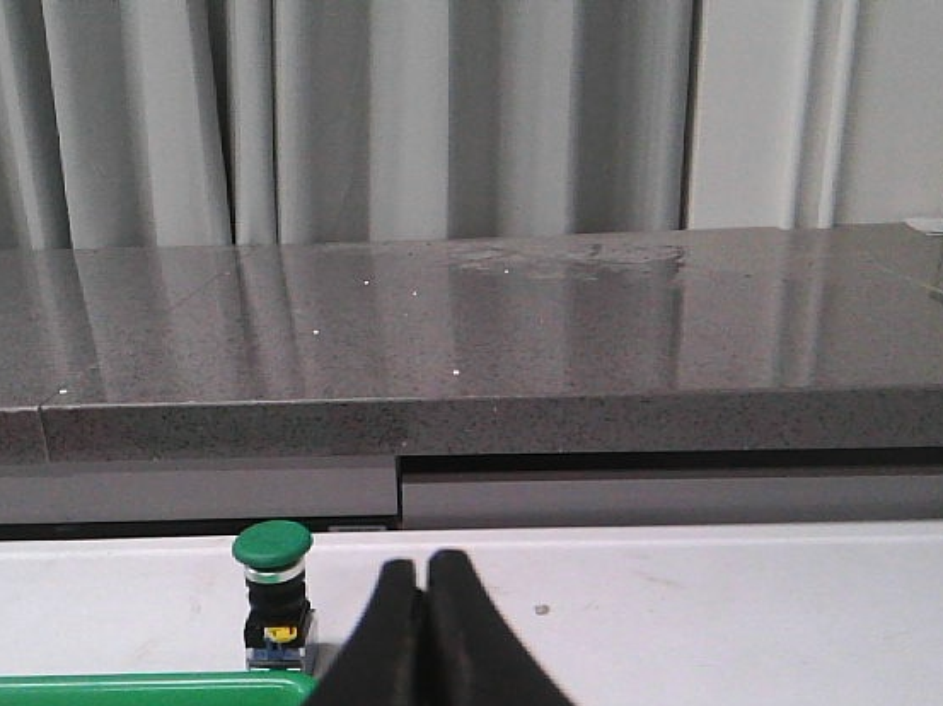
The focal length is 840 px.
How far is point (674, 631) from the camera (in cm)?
45.7
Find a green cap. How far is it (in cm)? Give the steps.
Position in the image: (271, 544)
Opposite edges: (234, 544), (311, 544)
Size in pixels = 311 - 234 = 77 px
Actual size ≈ 3.8 cm
Depth = focal length * actual size / size in pixels = 840 * 3.8 / 77 = 41.5 cm
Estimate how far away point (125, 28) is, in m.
1.073
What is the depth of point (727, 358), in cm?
58.4
